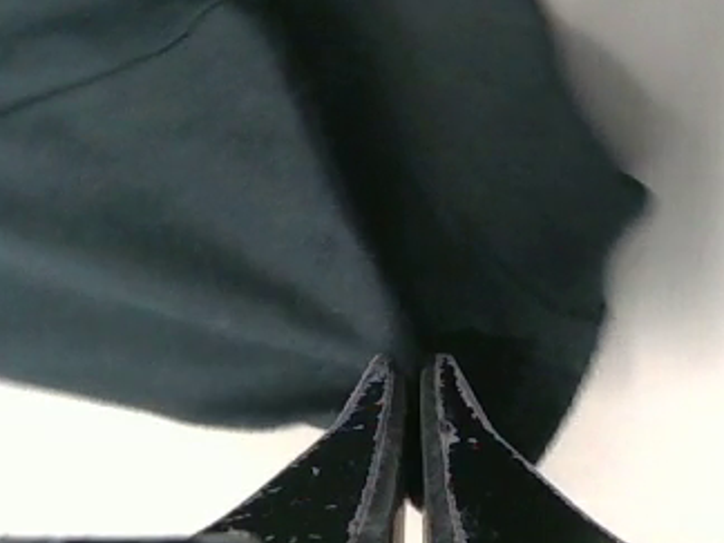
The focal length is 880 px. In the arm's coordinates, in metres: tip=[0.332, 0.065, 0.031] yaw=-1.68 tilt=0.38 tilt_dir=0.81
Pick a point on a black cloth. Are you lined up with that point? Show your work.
Black cloth: at (141, 83)
Going straight down, the gripper lands at: (451, 295)
Error right in the picture ≈ -0.046 m
Error up in the picture ≈ 0.044 m
Picture right, in the arm's axes = (cos(yaw), sin(yaw)) = (cos(-1.68), sin(-1.68)) = (-0.109, -0.994)
Picture up, in the arm's axes = (-sin(yaw), cos(yaw)) = (0.994, -0.109)
Move = error right × picture right + error up × picture up = -0.046 × (-0.109, -0.994) + 0.044 × (0.994, -0.109) = (0.049, 0.041) m
New position = tip + move = (0.332, 0.065) + (0.049, 0.041) = (0.381, 0.106) m
Distance to move = √(0.049² + 0.041²) = 0.064 m
Lined up (within 0.02 m)? 0.064 ≥ 0.02, so no
